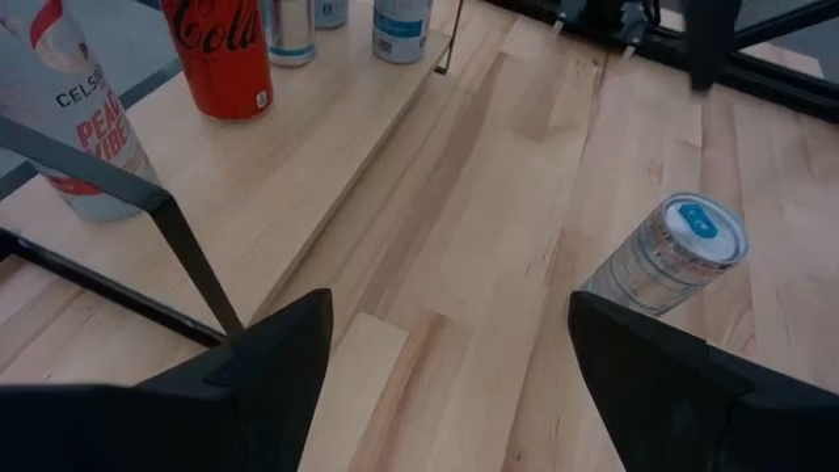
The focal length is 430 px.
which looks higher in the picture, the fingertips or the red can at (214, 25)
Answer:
the red can at (214, 25)
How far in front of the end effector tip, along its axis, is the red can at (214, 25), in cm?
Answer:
22.4
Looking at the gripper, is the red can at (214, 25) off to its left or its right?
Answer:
left
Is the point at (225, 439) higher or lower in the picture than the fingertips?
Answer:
lower
